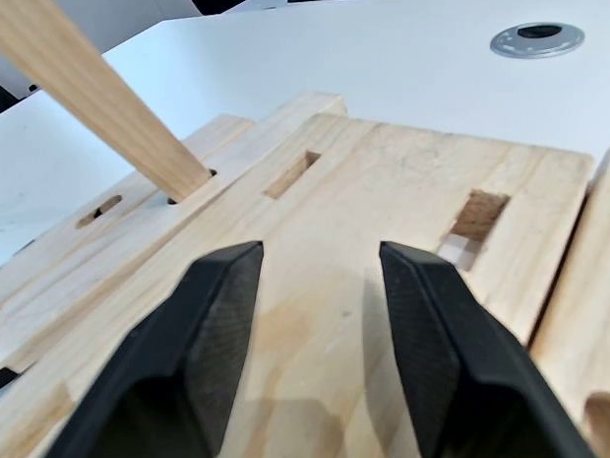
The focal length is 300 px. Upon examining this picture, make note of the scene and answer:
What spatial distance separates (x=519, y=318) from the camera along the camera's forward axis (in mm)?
77

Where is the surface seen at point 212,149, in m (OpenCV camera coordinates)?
(-0.060, -0.051, 0.197)

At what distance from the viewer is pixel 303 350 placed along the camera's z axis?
0.09m

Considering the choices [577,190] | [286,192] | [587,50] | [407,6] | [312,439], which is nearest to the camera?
[312,439]

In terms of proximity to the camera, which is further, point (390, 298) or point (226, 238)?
point (226, 238)

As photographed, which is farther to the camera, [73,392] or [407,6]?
[407,6]

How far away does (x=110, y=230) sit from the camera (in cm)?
16.4

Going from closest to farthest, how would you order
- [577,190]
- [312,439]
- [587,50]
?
[312,439]
[577,190]
[587,50]

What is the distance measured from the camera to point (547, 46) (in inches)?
8.08

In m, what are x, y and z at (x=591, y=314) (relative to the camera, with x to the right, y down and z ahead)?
(0.073, 0.022, 0.073)

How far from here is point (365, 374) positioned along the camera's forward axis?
0.08m

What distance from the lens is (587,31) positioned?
0.21 metres

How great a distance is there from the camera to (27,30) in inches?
4.05

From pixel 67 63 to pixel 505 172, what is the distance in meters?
0.17

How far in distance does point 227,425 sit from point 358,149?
12.2 cm

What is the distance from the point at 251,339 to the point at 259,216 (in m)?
0.06

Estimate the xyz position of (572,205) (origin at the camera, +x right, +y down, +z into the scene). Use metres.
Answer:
(0.086, -0.008, 0.095)

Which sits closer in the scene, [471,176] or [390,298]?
[390,298]

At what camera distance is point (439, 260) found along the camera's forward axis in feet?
0.25

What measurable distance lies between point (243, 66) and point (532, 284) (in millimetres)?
369

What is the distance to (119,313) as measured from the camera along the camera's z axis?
0.12 meters

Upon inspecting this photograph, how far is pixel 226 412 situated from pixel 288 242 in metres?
0.06

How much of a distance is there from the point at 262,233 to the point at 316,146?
0.198 ft
